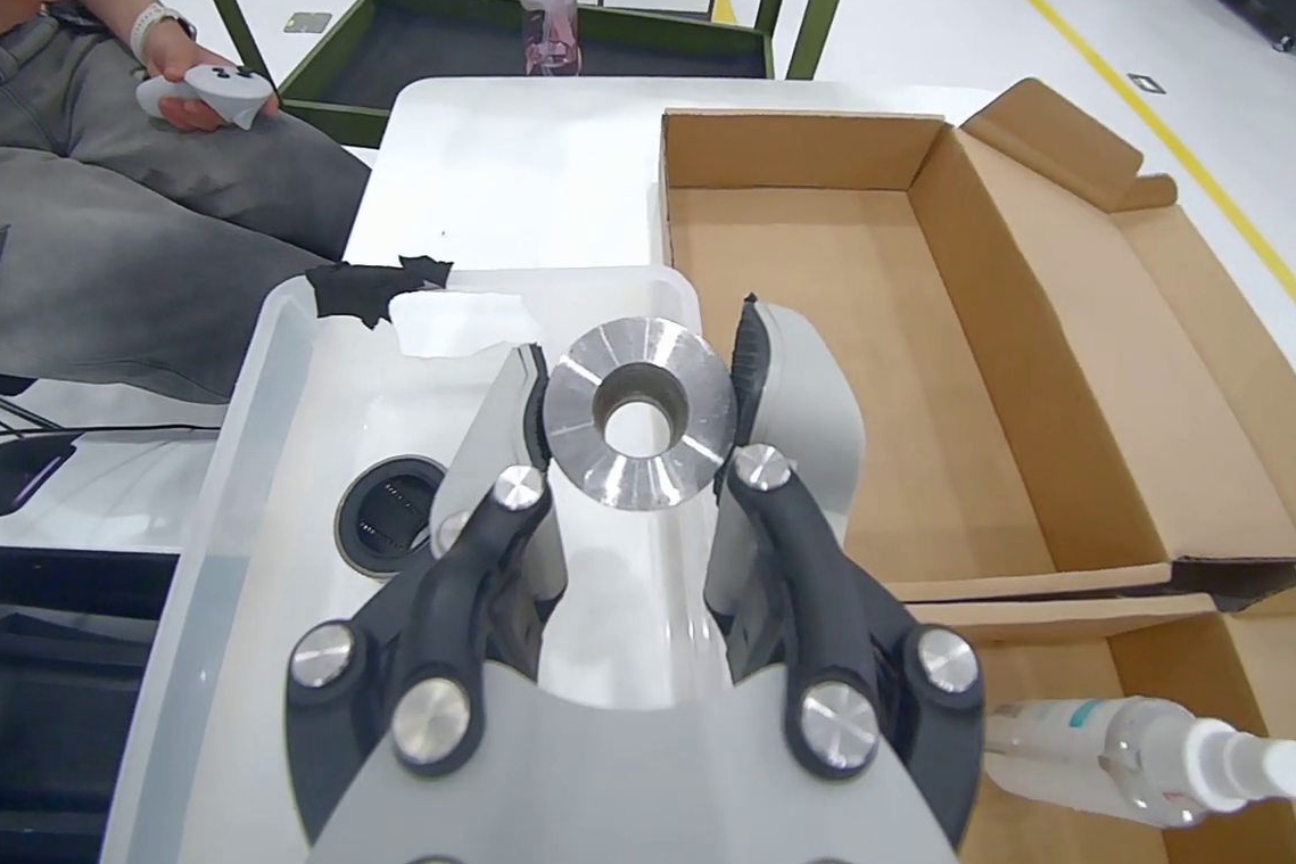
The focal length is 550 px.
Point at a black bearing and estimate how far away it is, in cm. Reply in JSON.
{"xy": [387, 516], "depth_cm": 23.1}
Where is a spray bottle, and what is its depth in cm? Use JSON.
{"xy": [1133, 755], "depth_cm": 16.0}
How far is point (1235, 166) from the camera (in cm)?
160.5
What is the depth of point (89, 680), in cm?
47.1
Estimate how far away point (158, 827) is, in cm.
15.2
